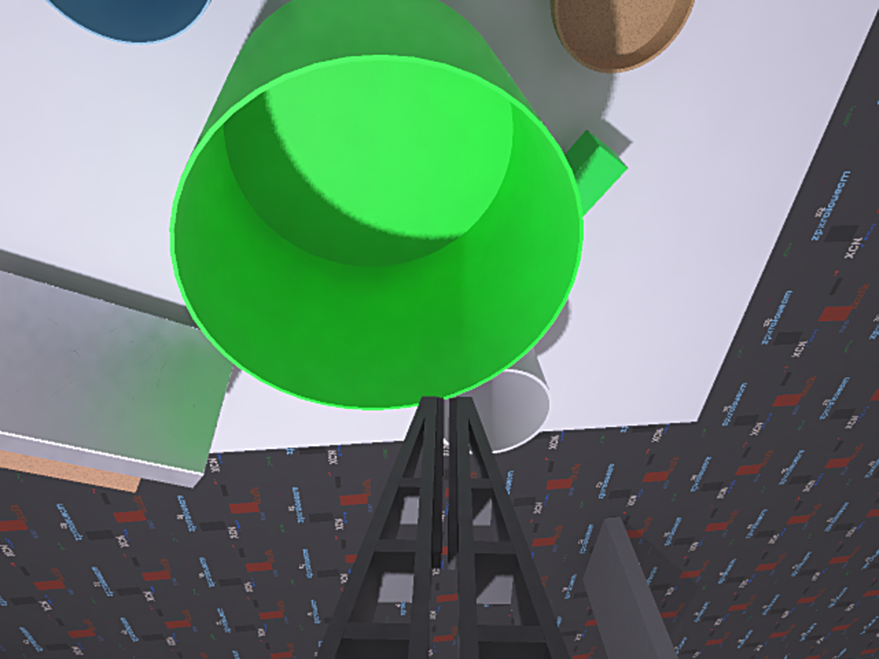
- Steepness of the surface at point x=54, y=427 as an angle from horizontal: 66 deg
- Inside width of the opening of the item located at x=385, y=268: 19.2 centimetres
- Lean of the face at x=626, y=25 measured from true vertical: 90 deg
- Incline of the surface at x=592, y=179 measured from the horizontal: 0 deg
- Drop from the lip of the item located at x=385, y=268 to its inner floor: 15.0 centimetres
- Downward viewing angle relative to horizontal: 51 deg
